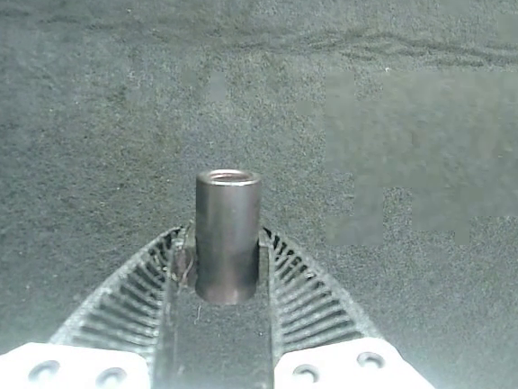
Q: Can I get the width of the sleeve?
A: 1.8 centimeters
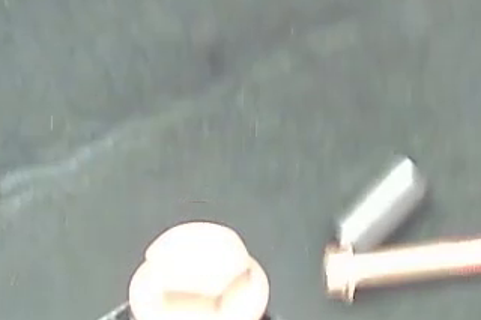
Q: Can I get the width of the loose sleeve?
Options: 1.9 centimeters | 0.9 centimeters
A: 1.9 centimeters
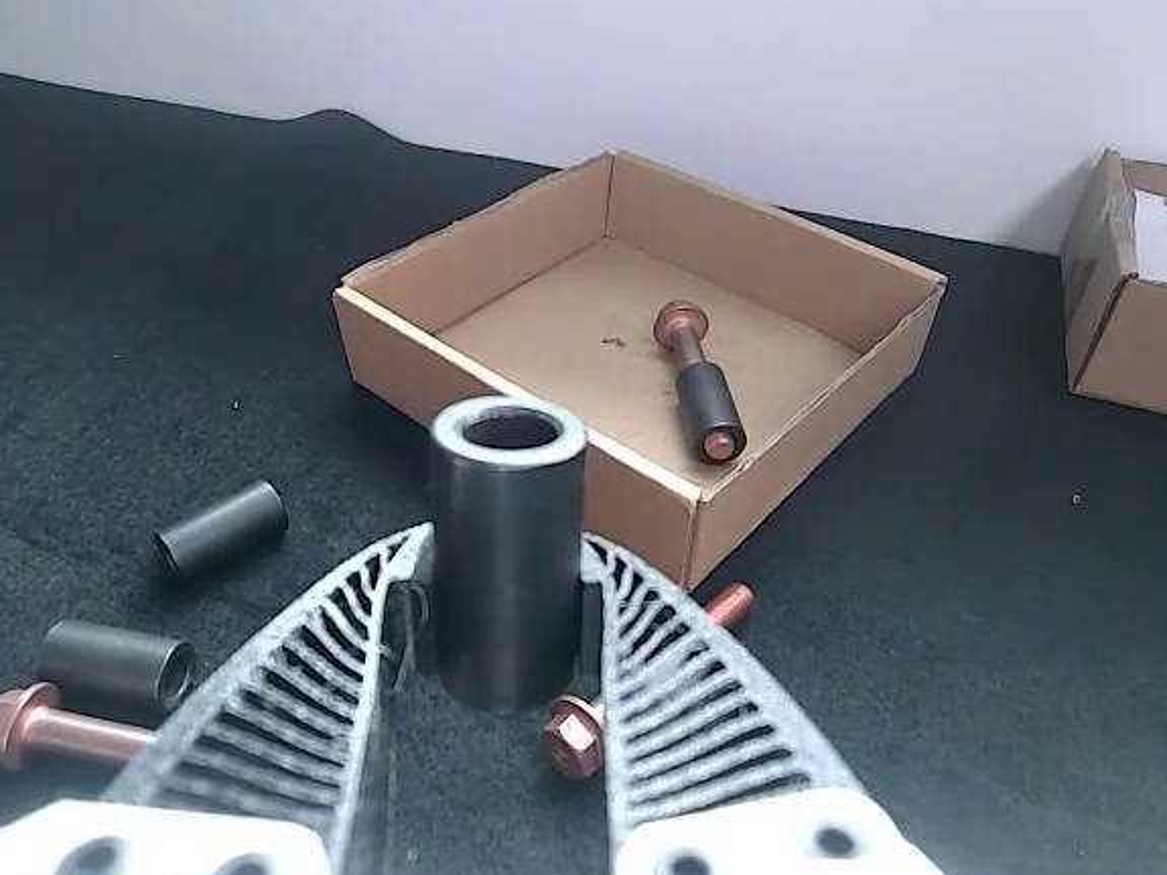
Q: Can I get the width of the dark sleeve?
A: 1.9 centimeters
